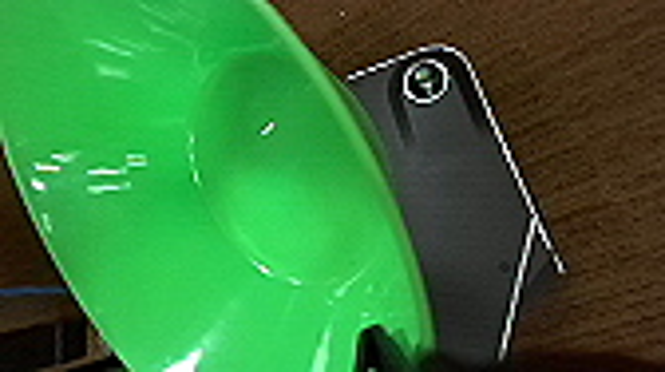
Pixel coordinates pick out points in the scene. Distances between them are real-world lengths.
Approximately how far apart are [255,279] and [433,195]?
0.920 feet

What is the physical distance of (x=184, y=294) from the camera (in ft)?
0.606

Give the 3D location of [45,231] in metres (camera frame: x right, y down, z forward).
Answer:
(-0.146, 0.023, 0.183)

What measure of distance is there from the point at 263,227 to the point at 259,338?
55 millimetres

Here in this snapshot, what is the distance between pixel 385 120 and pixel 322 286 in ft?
1.077

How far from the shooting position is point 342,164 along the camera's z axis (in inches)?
6.21

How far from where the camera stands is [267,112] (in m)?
0.168

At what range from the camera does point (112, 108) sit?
6.91 inches

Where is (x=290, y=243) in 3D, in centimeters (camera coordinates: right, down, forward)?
(-2.0, 2.9, 18.0)

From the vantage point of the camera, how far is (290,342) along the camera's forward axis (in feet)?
0.561

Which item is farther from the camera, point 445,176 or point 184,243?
point 445,176

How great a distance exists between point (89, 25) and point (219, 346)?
0.525 ft

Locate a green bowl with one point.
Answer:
(199, 187)

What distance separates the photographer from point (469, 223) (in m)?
0.395

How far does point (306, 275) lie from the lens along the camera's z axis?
7.02 inches

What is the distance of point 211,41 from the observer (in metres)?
0.157

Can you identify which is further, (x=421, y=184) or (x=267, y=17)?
(x=421, y=184)

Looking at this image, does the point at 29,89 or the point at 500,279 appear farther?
the point at 500,279
